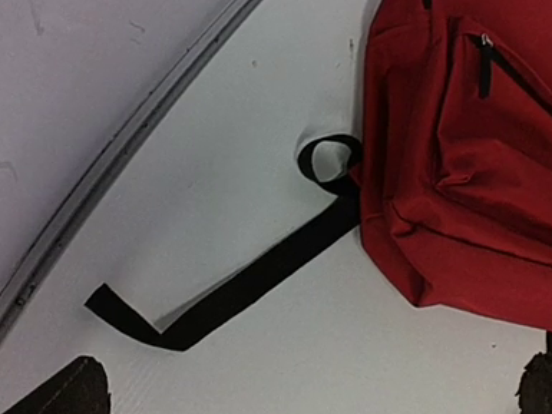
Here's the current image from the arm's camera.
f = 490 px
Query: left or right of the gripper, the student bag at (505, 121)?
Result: It's right for the student bag at (505, 121).
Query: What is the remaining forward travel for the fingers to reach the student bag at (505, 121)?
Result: The student bag at (505, 121) is 30.0 centimeters ahead.
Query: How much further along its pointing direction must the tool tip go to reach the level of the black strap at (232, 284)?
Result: About 19.6 centimeters, forward only.
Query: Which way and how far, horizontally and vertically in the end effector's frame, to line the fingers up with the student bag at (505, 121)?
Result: Go 15.5 centimeters to the right and 6.7 centimeters down.
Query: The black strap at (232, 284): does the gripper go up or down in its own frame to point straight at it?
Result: To aim directly at the black strap at (232, 284), the end effector must shift, in its own frame, down.
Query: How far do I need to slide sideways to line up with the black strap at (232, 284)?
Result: Something like 6.4 centimeters to the left.
